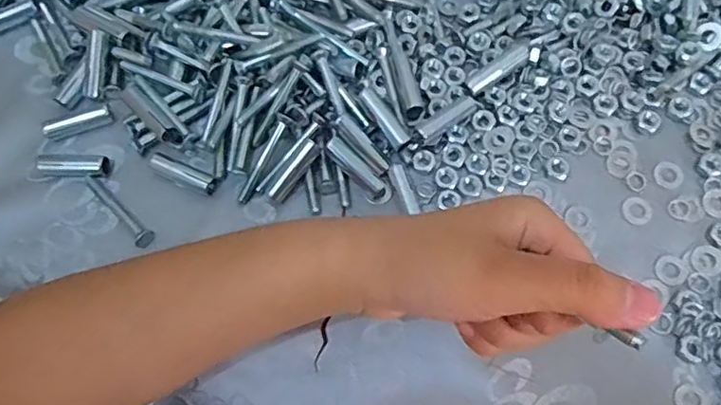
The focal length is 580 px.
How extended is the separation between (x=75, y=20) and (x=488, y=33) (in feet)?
0.85

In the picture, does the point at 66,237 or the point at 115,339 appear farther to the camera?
the point at 66,237

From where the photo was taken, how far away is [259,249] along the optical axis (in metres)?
0.24

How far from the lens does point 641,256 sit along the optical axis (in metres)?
0.31

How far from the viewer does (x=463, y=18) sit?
362 mm

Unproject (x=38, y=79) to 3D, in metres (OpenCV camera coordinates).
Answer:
(-0.199, -0.076, 0.355)

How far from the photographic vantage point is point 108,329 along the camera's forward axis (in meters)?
0.25

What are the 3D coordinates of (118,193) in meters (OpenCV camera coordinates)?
(-0.140, -0.005, 0.332)

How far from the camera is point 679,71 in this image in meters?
0.34

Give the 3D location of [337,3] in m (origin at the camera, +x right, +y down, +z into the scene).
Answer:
(-0.014, -0.121, 0.356)

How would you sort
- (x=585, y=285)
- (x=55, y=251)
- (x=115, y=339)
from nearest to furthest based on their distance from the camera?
(x=585, y=285) → (x=115, y=339) → (x=55, y=251)

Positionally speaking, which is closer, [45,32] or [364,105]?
[364,105]

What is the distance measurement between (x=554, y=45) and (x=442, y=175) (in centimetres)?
10.7

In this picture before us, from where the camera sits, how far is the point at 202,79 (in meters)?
0.35

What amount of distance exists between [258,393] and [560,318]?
15.6 cm

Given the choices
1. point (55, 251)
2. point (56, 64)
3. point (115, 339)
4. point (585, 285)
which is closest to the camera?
point (585, 285)

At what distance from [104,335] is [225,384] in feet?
0.23

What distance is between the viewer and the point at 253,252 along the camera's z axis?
0.24 metres

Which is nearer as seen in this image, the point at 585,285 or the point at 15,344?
the point at 585,285

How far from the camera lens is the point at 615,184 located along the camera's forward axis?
0.33 metres

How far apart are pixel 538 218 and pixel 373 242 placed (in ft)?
0.21

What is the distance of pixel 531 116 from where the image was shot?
338mm

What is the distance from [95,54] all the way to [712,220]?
0.36 m
